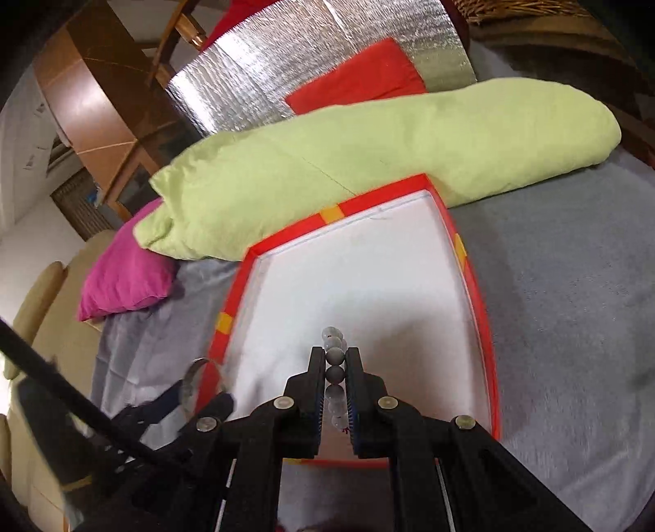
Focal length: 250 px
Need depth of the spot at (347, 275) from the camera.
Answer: 25.0 centimeters.
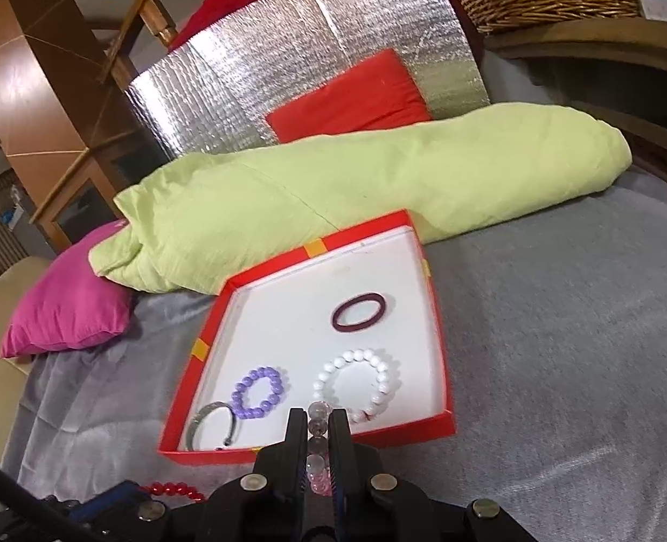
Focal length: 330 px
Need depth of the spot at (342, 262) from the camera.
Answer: 39.9 centimeters.
